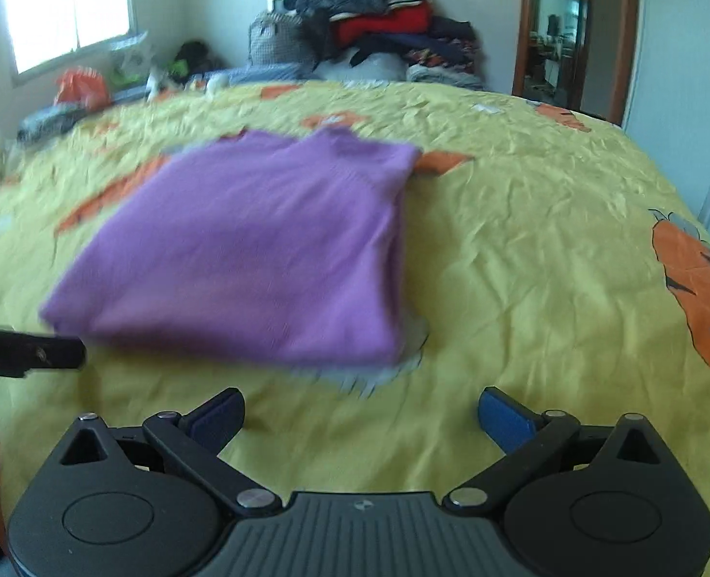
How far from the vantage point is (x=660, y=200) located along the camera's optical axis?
29.9cm

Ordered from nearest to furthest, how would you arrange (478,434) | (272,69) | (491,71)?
(478,434), (272,69), (491,71)

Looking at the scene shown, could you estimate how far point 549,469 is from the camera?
2.57 inches

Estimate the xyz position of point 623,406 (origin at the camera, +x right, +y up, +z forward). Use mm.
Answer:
(127, -54, 131)

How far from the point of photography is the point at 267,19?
1574 millimetres

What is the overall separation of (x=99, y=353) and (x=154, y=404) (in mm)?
60

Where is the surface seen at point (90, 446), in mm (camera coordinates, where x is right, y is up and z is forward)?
(-69, -39, 69)

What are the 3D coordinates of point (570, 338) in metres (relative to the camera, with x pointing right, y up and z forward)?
(0.112, -0.025, 0.165)

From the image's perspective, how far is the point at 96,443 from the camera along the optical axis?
6.9cm

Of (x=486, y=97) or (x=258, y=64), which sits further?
(x=258, y=64)

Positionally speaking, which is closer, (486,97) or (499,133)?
(499,133)

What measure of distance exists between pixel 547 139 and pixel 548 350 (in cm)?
39.4

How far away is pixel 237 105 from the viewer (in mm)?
620

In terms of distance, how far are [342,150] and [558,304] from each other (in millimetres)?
208

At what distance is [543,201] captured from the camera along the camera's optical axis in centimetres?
27.9

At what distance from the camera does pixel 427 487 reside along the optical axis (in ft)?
0.38

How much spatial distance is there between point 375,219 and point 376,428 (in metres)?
0.11

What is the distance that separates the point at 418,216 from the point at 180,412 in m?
0.20

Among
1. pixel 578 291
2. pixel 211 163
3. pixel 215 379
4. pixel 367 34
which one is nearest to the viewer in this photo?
pixel 215 379

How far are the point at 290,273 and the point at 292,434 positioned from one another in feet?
0.27

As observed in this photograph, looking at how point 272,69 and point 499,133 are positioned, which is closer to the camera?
point 499,133

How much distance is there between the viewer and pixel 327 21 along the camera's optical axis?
1.62 metres

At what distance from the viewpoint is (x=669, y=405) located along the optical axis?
0.12 m
